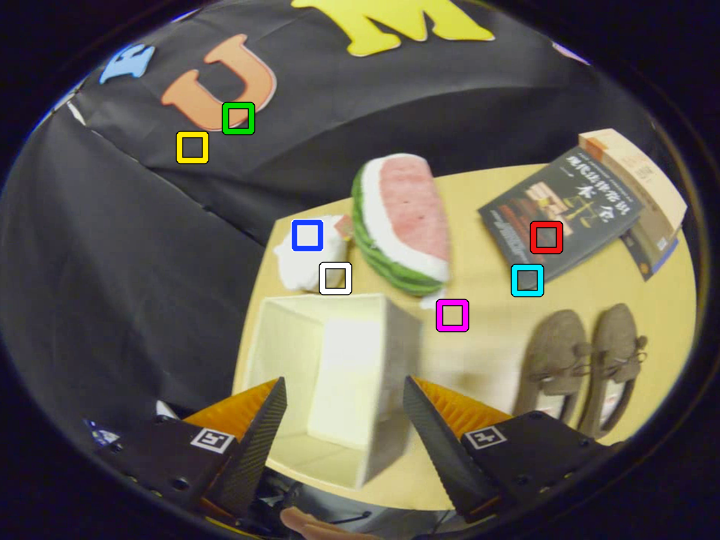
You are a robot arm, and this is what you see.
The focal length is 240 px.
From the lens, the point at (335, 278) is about 0.444 metres away.
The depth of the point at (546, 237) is 0.267 metres.
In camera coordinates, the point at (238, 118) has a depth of 0.446 metres.
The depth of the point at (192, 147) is 0.506 metres.
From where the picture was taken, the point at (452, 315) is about 0.351 metres away.
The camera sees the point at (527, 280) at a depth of 0.278 metres.
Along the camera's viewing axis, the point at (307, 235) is 0.442 metres out.
